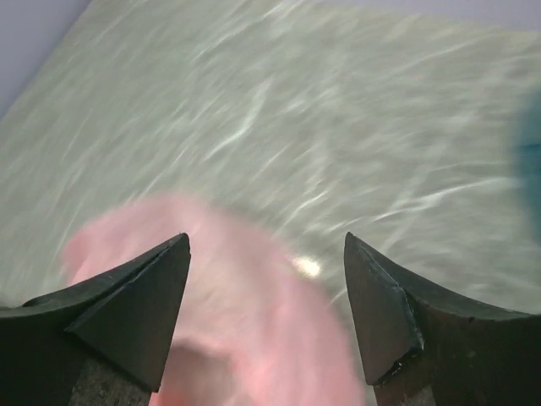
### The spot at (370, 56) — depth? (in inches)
18.6 in.

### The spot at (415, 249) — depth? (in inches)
14.5 in.

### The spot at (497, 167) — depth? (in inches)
14.9 in.

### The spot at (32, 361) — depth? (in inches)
2.3 in.

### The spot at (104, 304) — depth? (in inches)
3.0 in.

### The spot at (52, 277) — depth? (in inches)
18.1 in.

